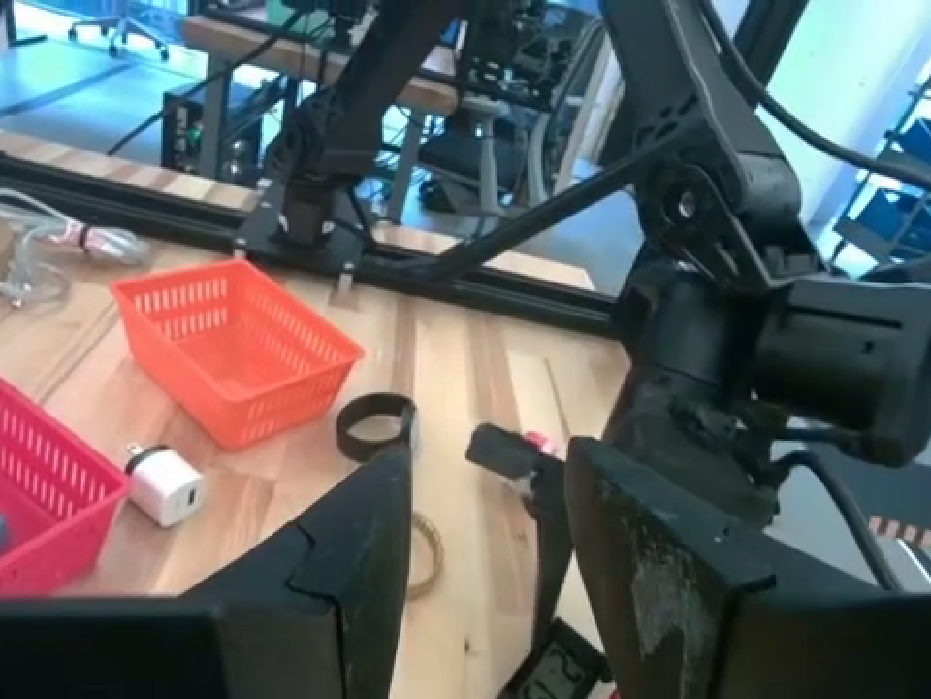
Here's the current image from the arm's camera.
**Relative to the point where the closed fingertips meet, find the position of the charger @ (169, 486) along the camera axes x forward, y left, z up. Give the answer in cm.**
[22.9, 15.6, -5.2]

